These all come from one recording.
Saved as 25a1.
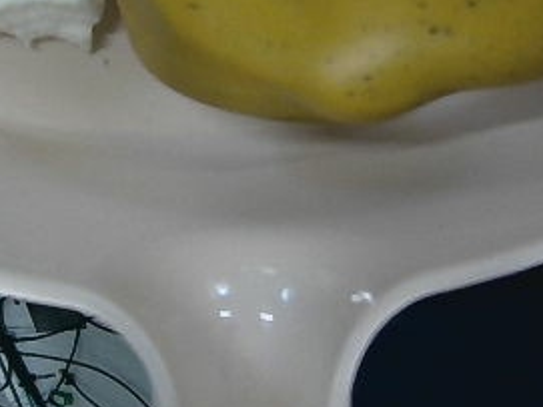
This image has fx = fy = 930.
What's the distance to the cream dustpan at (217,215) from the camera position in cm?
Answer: 17.6
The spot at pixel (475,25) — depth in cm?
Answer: 15.1
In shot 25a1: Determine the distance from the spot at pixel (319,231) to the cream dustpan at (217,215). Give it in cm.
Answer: 2.1
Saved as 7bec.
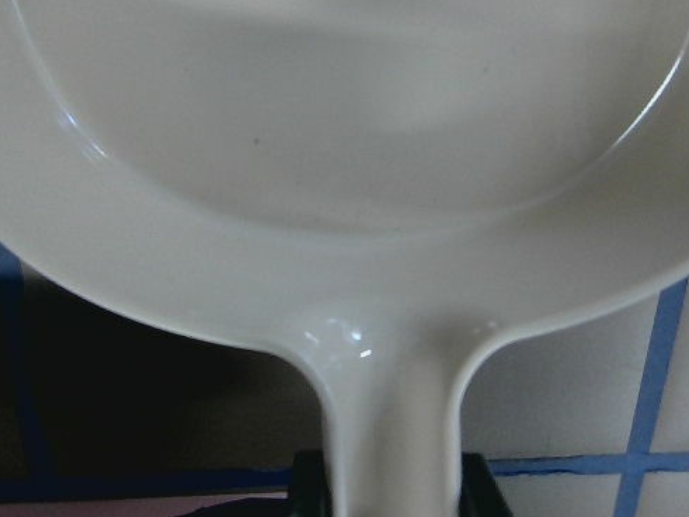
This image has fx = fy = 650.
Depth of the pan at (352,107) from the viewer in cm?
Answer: 19.1
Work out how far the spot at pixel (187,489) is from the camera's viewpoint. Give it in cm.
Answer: 25.8
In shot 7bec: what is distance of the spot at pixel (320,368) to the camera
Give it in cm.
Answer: 15.3
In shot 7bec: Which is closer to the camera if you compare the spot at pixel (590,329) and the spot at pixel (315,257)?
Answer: spot at pixel (315,257)
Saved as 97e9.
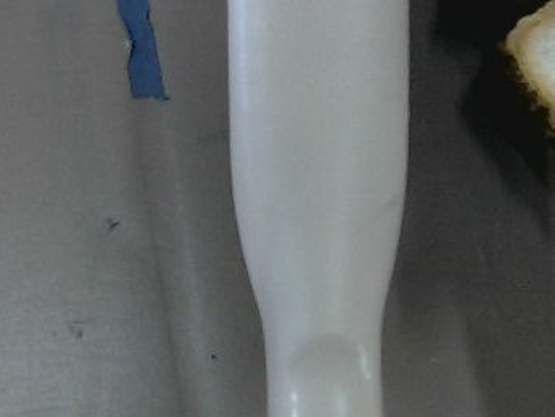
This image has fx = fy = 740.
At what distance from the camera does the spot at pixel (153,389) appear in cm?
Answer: 23.0
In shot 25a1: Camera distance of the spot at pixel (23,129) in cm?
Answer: 19.8
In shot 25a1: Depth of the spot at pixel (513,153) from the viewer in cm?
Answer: 17.9
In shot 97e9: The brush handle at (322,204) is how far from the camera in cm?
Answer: 14.0
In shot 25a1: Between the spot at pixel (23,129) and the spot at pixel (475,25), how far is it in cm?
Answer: 9.9
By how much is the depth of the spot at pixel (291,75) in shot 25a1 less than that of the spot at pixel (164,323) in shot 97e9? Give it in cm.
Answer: 7.1
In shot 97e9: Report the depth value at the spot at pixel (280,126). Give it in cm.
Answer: 14.2
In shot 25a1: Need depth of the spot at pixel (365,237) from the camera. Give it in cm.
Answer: 16.6
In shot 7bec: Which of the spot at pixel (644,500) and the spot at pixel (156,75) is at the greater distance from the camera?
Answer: spot at pixel (644,500)
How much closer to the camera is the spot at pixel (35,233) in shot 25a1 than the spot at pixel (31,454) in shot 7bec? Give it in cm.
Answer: 8.1
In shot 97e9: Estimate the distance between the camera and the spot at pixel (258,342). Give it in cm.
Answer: 22.6
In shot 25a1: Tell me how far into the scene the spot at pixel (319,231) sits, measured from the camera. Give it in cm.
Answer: 16.7
